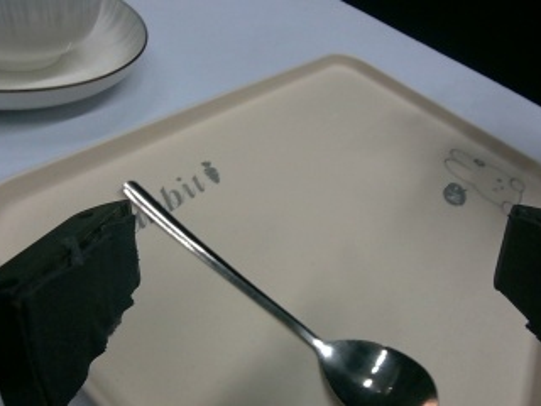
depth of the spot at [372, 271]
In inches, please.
Approximately 8 inches

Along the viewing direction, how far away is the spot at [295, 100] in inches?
Approximately 13 inches

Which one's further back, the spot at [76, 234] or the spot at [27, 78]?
The spot at [27, 78]

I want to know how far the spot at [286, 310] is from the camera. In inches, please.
Approximately 7 inches

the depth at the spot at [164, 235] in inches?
Approximately 8 inches

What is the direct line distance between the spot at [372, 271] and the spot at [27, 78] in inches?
Approximately 10 inches

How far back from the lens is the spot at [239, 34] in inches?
Approximately 16 inches

